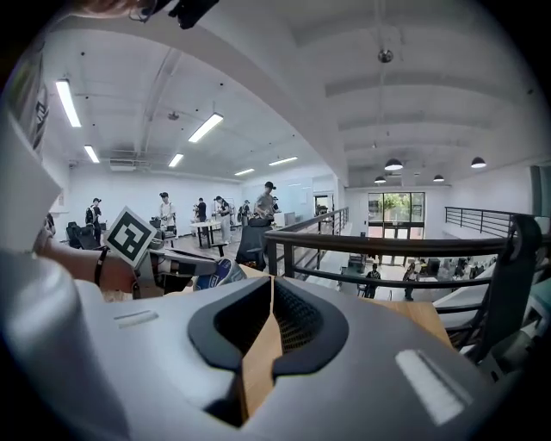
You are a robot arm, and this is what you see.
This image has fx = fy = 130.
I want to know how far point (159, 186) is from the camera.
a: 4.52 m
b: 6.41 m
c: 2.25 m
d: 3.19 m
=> a
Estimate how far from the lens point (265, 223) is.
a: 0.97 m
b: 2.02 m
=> b
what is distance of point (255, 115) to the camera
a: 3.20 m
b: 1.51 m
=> a
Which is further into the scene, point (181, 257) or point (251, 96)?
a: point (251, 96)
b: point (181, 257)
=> a
